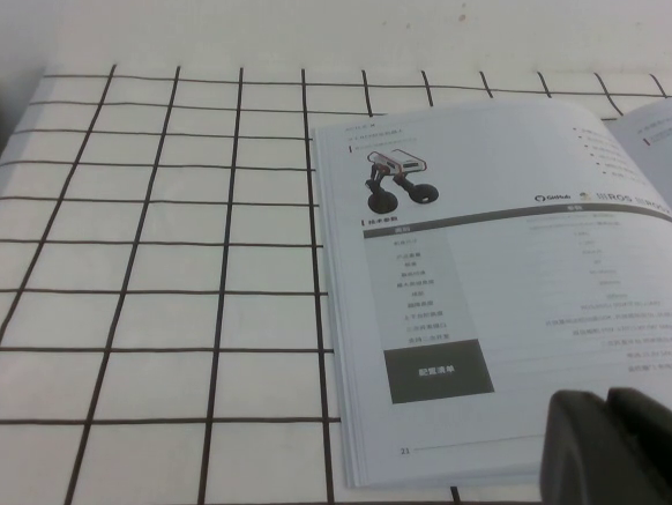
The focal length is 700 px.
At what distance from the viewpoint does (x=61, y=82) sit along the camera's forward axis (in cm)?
51.3

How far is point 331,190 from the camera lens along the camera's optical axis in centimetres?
43.0

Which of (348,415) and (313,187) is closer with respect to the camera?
(348,415)

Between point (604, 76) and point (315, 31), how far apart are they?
0.788 feet

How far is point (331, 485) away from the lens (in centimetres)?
27.4

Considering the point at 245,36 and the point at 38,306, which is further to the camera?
the point at 245,36

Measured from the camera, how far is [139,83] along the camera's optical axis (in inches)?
20.47

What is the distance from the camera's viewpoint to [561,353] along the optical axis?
12.55 inches

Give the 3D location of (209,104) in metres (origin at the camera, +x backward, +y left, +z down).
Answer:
(-0.503, 0.091, -0.106)

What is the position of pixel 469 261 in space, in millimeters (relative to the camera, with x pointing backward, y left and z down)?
(-369, -70, 5)

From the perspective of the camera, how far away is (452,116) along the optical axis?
1.611ft

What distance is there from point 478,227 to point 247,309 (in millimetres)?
137

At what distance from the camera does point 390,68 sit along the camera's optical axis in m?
0.565

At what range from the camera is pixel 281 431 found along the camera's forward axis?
292 mm

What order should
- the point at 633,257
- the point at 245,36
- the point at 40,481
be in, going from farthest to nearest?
1. the point at 245,36
2. the point at 633,257
3. the point at 40,481

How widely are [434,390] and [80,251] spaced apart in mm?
200

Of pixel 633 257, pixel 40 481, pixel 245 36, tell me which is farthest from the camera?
pixel 245 36

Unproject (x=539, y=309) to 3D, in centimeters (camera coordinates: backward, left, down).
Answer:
(-33.9, -9.8, 2.7)

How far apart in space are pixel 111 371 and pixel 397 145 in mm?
245

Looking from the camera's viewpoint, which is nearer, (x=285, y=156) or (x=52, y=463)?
(x=52, y=463)

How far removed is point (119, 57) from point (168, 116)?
8.8 centimetres

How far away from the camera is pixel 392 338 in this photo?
1.091ft

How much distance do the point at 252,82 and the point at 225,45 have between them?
0.118 feet
